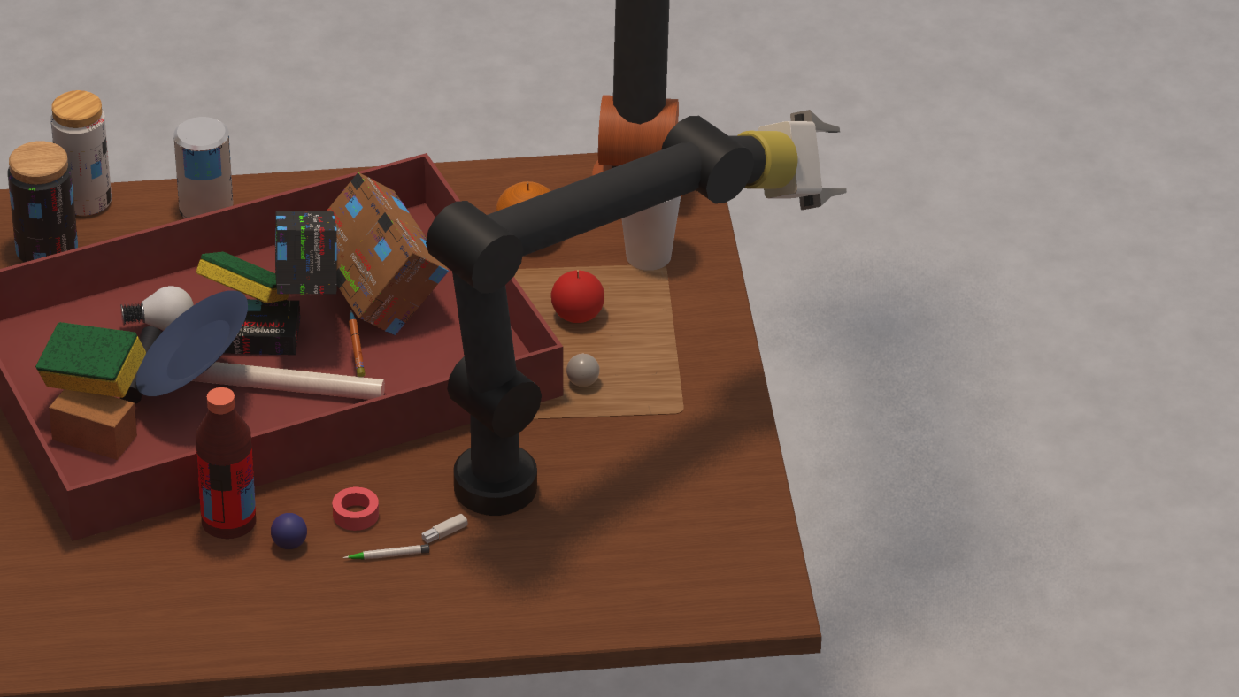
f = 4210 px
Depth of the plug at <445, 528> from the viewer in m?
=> Approx. 4.70 meters
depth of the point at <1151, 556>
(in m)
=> Approx. 5.96 meters
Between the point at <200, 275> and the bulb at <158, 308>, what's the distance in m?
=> Approx. 0.13 meters
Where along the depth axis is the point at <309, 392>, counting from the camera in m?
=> Approx. 4.87 meters
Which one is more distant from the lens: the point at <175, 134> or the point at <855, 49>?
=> The point at <855, 49>
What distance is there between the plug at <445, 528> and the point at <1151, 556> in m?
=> Approx. 1.58 meters
